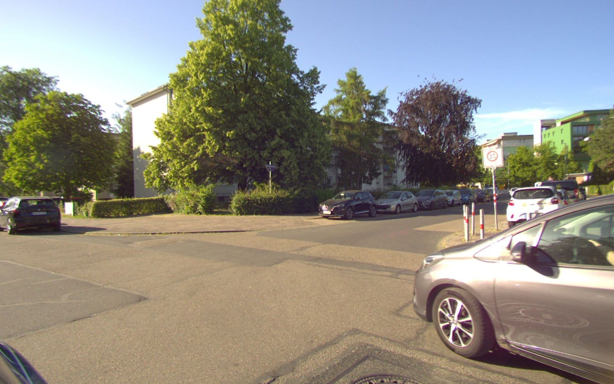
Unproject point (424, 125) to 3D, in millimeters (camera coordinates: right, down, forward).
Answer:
(20093, -10970, 60230)

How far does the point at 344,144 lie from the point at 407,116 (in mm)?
31965

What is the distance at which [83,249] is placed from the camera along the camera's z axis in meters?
9.53

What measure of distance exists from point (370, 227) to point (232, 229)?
559 cm

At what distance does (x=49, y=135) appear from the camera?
99.0 feet

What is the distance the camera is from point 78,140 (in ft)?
101

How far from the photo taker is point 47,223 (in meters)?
14.5

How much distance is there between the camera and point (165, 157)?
25.1 metres

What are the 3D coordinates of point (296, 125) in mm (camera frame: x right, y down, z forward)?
(-884, -5208, 28181)

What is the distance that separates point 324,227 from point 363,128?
2384 cm

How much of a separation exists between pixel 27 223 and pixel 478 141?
193ft

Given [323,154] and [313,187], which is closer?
[323,154]

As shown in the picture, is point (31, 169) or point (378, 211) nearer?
point (378, 211)

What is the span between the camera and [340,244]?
9887mm

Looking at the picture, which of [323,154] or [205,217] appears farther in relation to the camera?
[323,154]

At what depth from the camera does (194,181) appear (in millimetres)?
23396

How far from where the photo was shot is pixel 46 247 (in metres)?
9.91

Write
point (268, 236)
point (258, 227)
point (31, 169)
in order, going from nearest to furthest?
point (268, 236), point (258, 227), point (31, 169)

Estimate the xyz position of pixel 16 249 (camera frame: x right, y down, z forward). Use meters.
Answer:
(-8.19, 1.58, 9.59)

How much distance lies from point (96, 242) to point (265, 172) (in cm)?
1528

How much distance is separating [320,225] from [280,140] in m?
9.06

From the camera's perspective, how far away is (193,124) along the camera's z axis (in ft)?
75.2

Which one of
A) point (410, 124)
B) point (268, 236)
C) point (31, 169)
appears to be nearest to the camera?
point (268, 236)
